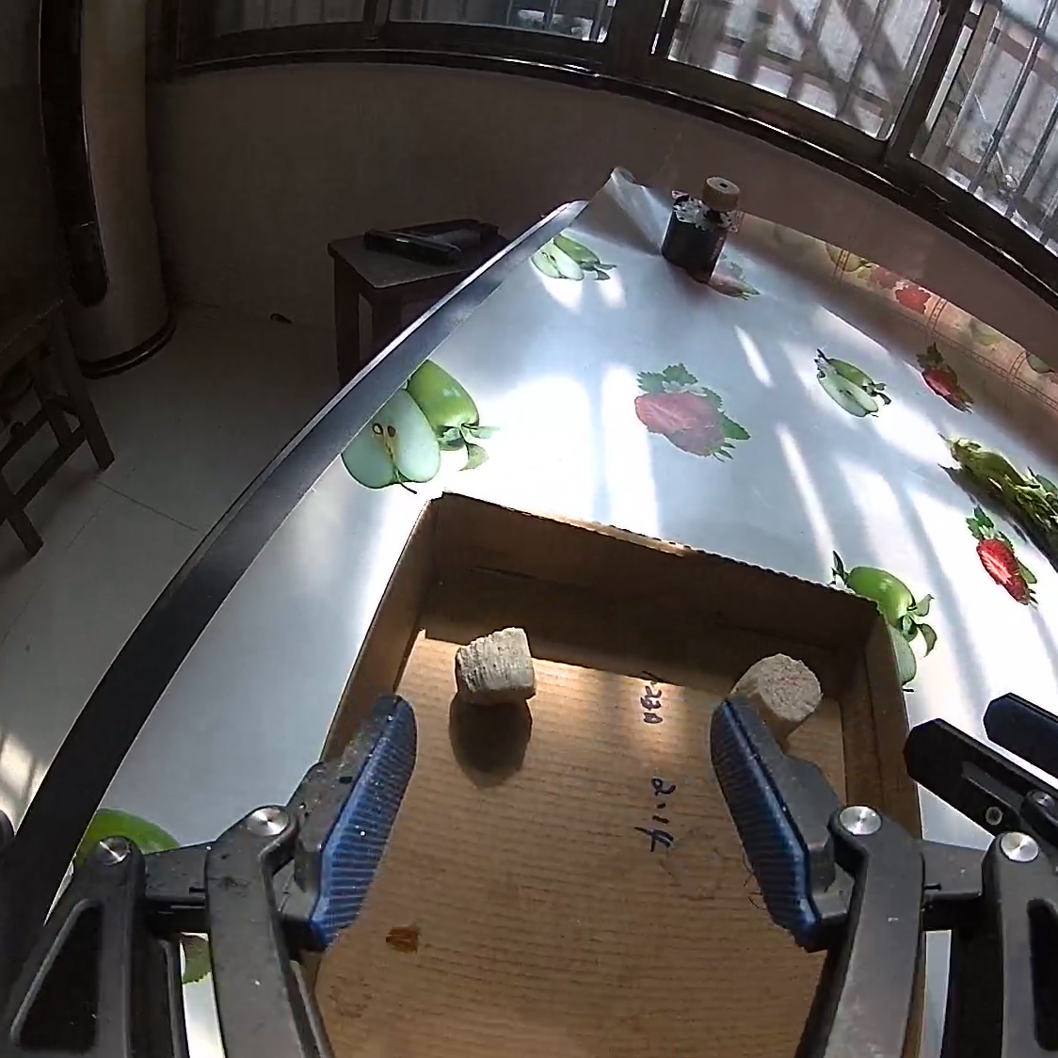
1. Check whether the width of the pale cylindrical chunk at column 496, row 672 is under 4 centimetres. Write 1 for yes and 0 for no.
1
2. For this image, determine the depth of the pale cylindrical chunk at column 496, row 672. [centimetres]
19.0 centimetres
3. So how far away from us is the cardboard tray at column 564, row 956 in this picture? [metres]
0.156 metres
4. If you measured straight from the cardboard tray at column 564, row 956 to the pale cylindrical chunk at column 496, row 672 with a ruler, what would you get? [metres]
0.101 metres
